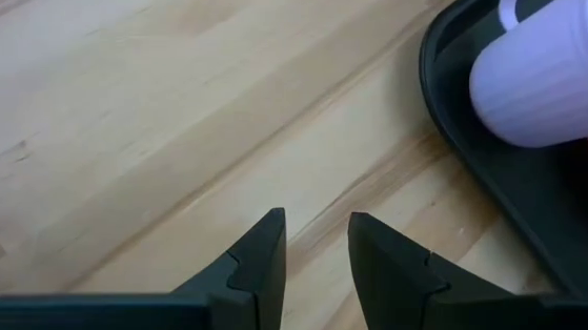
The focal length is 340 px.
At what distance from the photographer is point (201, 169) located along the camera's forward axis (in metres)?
0.195

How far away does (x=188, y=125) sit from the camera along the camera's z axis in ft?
0.649

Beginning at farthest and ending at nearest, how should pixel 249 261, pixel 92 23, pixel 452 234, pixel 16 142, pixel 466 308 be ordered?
1. pixel 452 234
2. pixel 92 23
3. pixel 16 142
4. pixel 249 261
5. pixel 466 308

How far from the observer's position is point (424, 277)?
0.211ft

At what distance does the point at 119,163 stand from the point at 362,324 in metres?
0.168

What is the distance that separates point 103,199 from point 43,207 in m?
0.028

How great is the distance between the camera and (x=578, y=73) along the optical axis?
175 millimetres

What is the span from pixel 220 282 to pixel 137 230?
0.139m

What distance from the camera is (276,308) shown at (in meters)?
0.082

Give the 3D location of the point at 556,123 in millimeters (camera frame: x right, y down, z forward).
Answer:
(154, -24, 201)

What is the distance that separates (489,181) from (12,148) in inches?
10.91

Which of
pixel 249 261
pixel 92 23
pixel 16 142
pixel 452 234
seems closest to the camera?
pixel 249 261

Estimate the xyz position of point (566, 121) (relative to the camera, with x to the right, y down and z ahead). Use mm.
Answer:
(156, -25, 196)

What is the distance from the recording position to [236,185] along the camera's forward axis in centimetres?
19.9

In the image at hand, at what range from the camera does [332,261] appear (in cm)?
20.6

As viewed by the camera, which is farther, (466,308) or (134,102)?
(134,102)

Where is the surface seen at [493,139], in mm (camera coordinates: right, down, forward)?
(145, -19, 250)

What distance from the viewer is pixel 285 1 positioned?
0.753 feet

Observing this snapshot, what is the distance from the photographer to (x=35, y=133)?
0.176 m

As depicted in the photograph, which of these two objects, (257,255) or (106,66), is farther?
(106,66)

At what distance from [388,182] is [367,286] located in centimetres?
14.4

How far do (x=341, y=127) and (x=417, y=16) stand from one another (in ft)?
0.371

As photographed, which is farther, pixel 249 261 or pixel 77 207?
pixel 77 207
